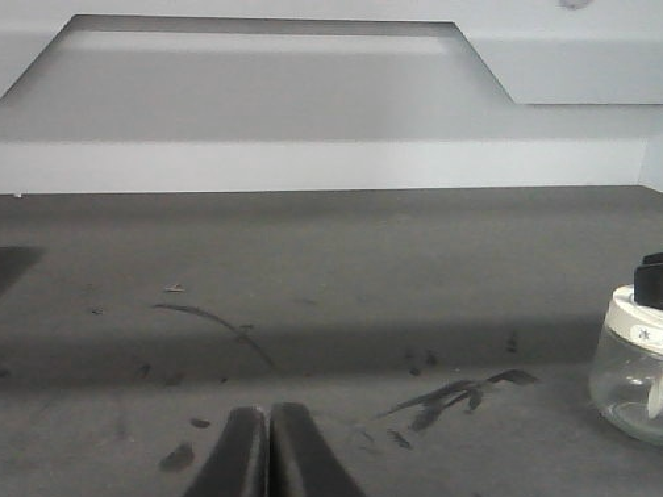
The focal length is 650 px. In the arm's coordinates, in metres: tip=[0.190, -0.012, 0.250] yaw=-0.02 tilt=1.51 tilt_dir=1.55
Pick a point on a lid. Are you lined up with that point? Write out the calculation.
Lid: pixel (659, 331)
Going straight down, the gripper lands: below the picture
Gap right in the picture ≈ 0.235 m
Gap up in the picture ≈ 0.231 m
Picture right, in the arm's axes = (cos(yaw), sin(yaw)) = (cos(-0.02), sin(-0.02)) = (1.000, -0.020)
Picture up, in the arm's axes = (-sin(yaw), cos(yaw)) = (0.020, 1.000)
Move = gap right * picture right + gap up * picture up = 0.235 * (1.000, -0.020) + 0.231 * (0.020, 1.000) = (0.240, 0.226) m
New position = tip + move = (0.190, -0.012) + (0.240, 0.226) = (0.430, 0.214) m
Distance to move = sqrt(0.240^2 + 0.226^2) = 0.330 m
Lined up (within 0.02 m)? 0.330 >= 0.02, so no
